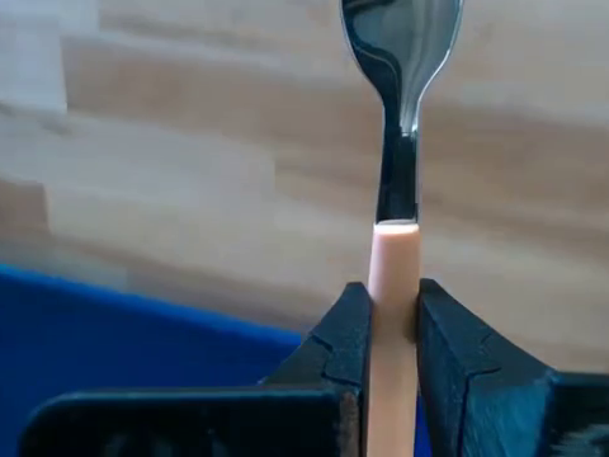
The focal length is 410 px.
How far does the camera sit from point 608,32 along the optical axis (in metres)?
0.164

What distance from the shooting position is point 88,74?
0.231 meters

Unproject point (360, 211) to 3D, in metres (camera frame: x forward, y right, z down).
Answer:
(0.215, 0.030, -0.009)

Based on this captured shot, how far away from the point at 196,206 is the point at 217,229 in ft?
0.057

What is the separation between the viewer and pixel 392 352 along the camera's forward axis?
9.4cm

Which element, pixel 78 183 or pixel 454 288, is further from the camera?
pixel 78 183

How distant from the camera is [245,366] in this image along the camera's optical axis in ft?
0.857

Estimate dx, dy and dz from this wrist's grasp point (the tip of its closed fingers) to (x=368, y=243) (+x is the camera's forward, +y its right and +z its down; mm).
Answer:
(112, 13, -11)

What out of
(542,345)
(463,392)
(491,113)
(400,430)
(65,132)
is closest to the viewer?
(463,392)

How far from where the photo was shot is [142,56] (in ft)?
0.724

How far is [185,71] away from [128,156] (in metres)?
0.059

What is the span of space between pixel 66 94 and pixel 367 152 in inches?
6.58

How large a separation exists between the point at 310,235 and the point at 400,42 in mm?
153

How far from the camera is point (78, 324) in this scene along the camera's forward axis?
0.284m

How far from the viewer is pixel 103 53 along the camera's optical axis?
22.6 cm

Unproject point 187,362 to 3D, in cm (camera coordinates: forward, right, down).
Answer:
(27.1, -7.4, 8.5)

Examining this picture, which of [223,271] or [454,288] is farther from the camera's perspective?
[223,271]

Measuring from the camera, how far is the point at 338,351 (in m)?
0.069

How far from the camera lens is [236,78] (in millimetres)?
212

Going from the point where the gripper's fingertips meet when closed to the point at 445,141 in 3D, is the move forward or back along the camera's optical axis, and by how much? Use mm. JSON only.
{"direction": "forward", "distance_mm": 87}

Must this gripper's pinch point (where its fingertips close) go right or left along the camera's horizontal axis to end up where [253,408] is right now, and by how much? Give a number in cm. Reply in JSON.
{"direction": "left", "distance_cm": 2.7}

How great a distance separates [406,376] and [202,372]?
0.205 meters

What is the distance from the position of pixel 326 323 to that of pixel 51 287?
0.236 meters

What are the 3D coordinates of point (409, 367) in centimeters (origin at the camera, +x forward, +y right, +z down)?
(9.4, 2.5, 3.3)

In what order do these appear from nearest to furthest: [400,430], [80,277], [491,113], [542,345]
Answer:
[400,430] → [491,113] → [542,345] → [80,277]

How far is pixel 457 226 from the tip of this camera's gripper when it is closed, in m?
0.114

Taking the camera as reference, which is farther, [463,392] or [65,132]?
[65,132]
